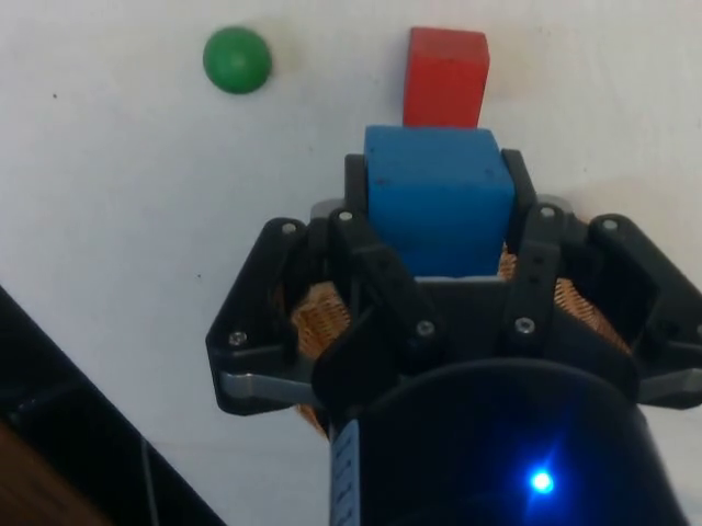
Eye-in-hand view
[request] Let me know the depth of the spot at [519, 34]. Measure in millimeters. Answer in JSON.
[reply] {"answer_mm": 439}
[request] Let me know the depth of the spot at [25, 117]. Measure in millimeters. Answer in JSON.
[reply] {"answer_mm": 505}
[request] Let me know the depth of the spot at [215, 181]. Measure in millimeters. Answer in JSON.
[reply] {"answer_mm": 528}
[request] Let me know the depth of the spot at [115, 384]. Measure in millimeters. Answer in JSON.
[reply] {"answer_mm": 696}
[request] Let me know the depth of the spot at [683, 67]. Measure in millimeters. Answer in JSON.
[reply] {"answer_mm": 444}
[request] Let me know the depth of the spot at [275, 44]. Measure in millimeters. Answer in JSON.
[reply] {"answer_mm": 455}
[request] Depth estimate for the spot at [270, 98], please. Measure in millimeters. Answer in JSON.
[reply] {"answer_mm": 480}
